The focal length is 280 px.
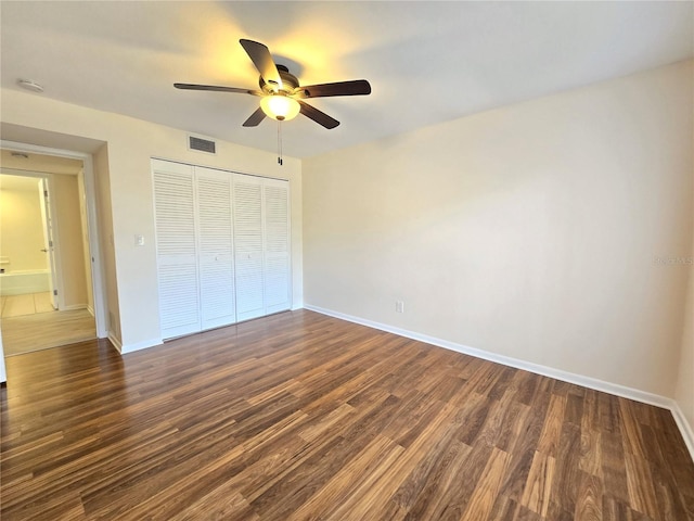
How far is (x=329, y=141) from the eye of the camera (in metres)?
3.67

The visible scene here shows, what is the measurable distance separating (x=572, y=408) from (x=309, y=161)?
4.20m

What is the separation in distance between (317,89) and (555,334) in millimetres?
2796

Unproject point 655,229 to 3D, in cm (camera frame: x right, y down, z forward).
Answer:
(224, -22, 207)

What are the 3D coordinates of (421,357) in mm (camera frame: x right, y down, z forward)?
(774, 1012, 2967)

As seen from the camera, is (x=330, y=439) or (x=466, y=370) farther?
(x=466, y=370)

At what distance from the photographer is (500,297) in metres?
2.81

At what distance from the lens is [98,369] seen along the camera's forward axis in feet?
8.76

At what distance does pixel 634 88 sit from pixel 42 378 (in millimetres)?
5320

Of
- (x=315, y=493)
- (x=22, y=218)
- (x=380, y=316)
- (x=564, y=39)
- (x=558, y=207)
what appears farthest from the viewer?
(x=22, y=218)

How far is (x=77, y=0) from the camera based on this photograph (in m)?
1.44

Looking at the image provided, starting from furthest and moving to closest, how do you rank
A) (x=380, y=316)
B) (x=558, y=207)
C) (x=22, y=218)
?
(x=22, y=218)
(x=380, y=316)
(x=558, y=207)

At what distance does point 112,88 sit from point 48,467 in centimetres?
263

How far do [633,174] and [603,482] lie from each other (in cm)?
207

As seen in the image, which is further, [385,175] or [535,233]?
[385,175]

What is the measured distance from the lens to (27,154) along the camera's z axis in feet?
11.6

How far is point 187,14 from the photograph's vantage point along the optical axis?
1.52 metres

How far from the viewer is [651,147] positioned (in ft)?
6.73

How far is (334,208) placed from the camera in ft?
13.7

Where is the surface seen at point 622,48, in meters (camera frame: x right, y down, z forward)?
(1.74, -1.34, 1.80)

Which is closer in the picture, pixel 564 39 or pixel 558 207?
pixel 564 39

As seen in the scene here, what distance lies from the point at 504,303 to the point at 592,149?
1.46 metres

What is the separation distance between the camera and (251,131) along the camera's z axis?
3305mm
